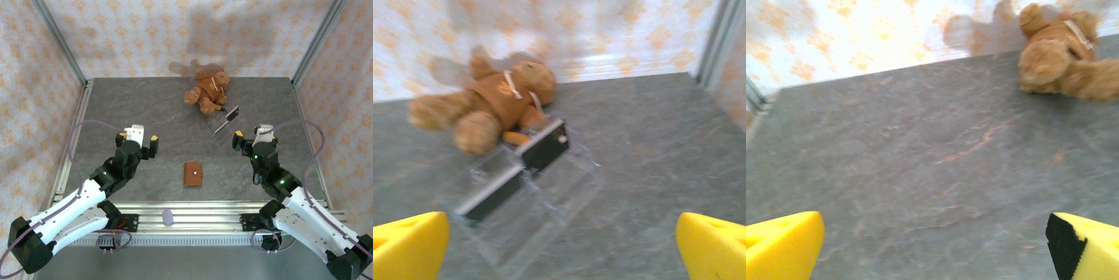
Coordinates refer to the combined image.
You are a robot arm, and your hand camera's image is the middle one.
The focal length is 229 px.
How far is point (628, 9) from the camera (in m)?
0.505
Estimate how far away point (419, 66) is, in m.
0.577
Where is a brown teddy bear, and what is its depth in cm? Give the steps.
Pixel: (489, 108)
Opposite edges: (425, 129), (552, 72)
Size in the image = √((552 − 425)² + (129 − 72)²) = 139 px
Actual size ≈ 27.7 cm
Distance from the camera = focal length × actual size / size in the image = 229 × 27.7 / 139 = 45.6 cm
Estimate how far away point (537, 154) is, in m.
0.317
